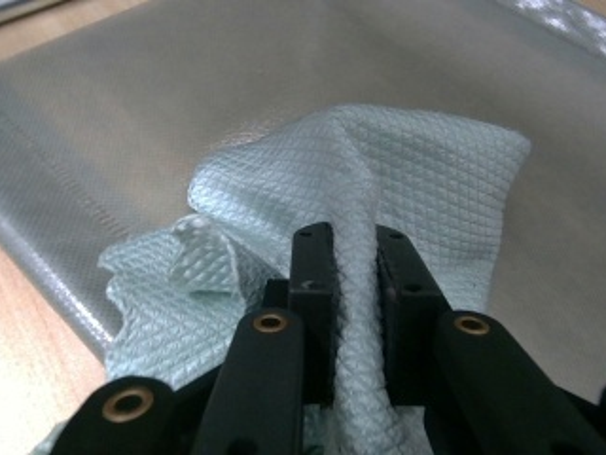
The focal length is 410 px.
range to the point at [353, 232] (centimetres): 8.2
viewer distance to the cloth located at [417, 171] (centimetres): 9.0
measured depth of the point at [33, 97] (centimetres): 15.5
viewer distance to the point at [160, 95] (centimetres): 16.1
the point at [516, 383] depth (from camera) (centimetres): 5.1
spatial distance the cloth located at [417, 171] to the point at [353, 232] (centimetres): 2.2
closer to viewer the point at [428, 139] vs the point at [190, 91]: point at [428, 139]
